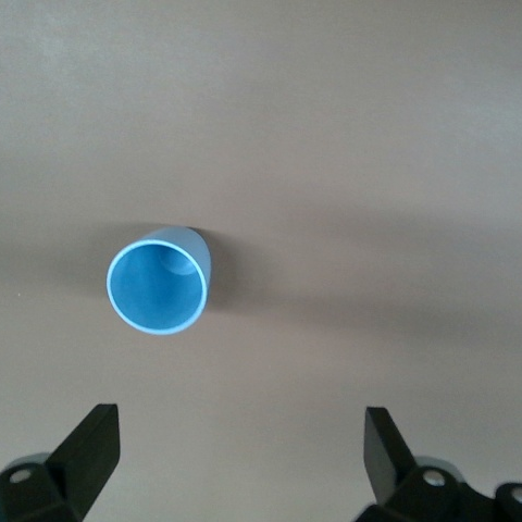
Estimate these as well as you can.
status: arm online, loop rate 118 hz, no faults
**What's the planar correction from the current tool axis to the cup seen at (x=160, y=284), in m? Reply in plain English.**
The end effector points straight at the cup seen at (x=160, y=284) after shifting 0.097m left and 0.010m up.

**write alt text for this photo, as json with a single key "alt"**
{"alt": "a blue cup on a plain pale surface, with two black gripper fingers at the bottom edge"}

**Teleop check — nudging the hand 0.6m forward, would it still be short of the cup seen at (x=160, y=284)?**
No

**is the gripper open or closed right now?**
it's open, with its two fingers spread wide apart.

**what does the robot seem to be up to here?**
probably reaching to pick up a blue cup

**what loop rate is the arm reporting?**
118 hz

